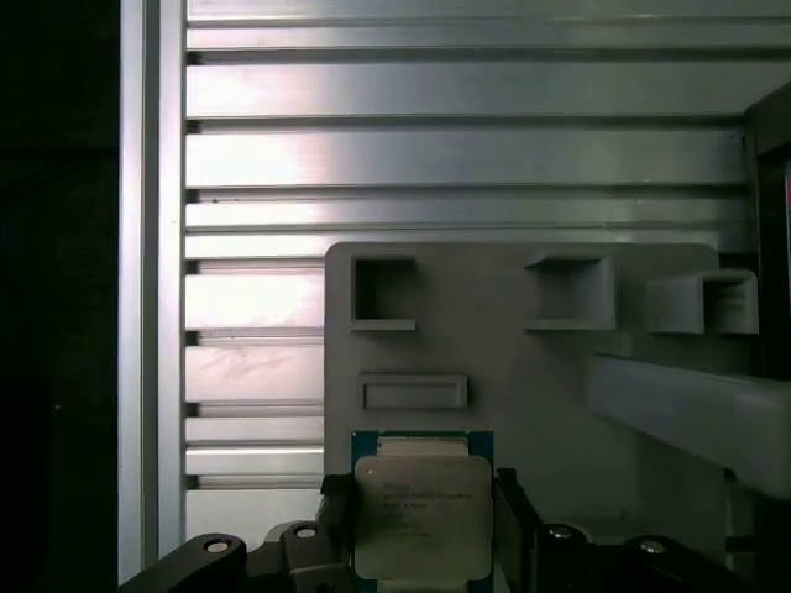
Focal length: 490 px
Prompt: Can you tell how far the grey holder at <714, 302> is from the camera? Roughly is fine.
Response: 25 cm

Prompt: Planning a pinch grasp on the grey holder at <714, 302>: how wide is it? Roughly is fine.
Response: 3 cm

